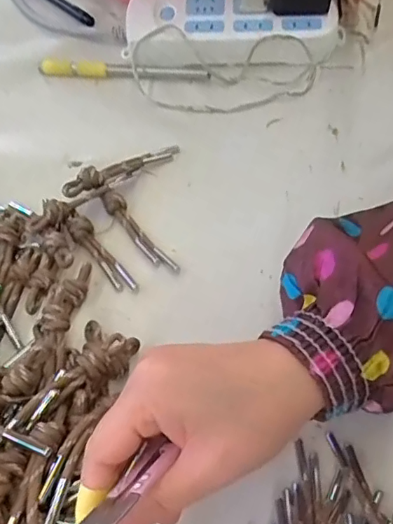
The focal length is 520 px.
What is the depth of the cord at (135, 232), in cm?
37.0
